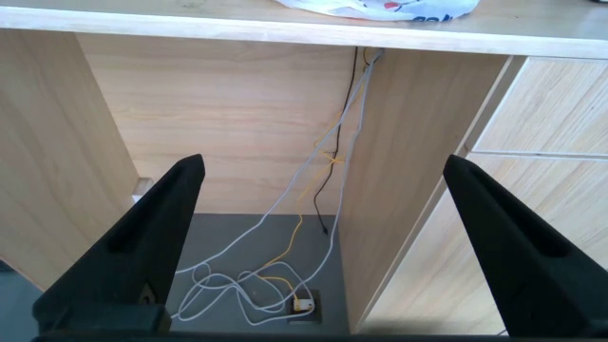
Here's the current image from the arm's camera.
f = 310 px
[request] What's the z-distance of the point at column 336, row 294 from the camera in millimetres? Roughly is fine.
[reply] about 1070mm
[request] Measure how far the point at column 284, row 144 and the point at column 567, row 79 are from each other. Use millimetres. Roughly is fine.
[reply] about 751mm
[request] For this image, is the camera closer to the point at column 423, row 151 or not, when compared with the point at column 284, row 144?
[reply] yes
